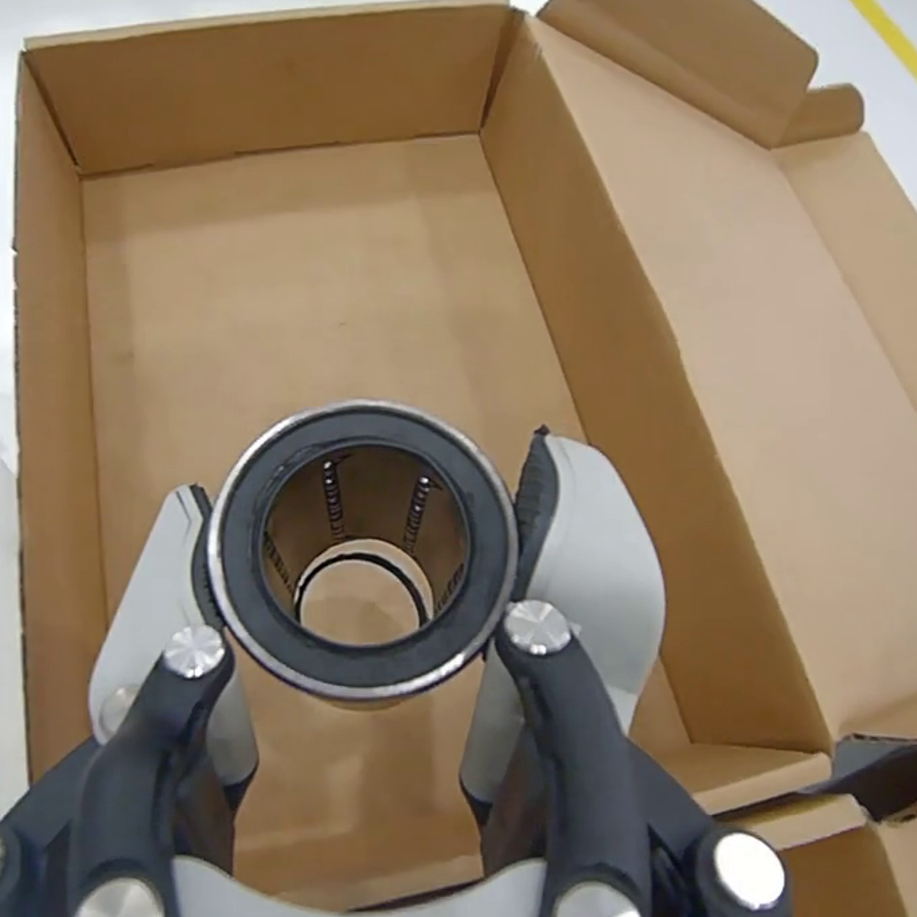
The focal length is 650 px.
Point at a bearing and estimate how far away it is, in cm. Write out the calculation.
Location: (363, 672)
Edges: (290, 685), (431, 417)
Apparent size = √((431 - 290)² + (685 - 417)²) = 303 px
Actual size ≈ 5.0 cm
Depth = focal length × actual size / apparent size = 650 × 5.0 / 303 = 10.7 cm
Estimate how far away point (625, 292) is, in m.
0.237
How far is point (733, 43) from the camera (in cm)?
31.5
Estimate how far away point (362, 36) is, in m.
0.275
